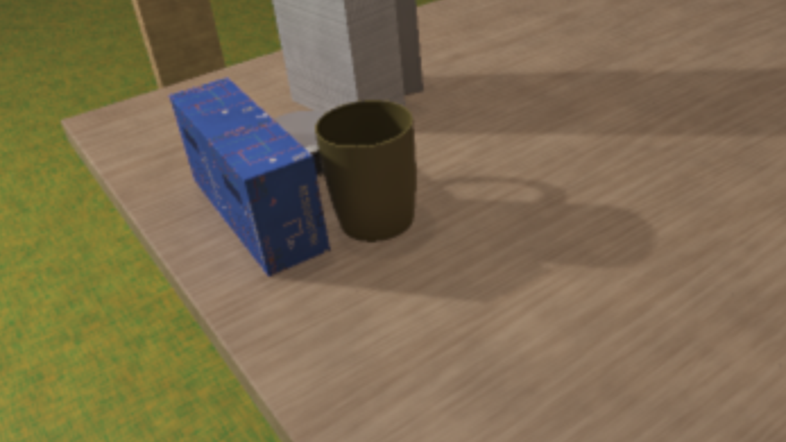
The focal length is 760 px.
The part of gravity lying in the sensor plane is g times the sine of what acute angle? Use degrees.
~54 degrees.
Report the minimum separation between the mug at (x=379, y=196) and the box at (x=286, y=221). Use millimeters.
~14 mm.
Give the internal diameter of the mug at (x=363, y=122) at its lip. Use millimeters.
~77 mm.
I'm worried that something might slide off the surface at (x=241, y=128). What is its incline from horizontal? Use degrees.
~0 degrees.
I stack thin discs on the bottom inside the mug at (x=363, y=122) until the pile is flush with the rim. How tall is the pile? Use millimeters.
~96 mm.
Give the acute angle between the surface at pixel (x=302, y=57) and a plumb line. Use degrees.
~0 degrees.
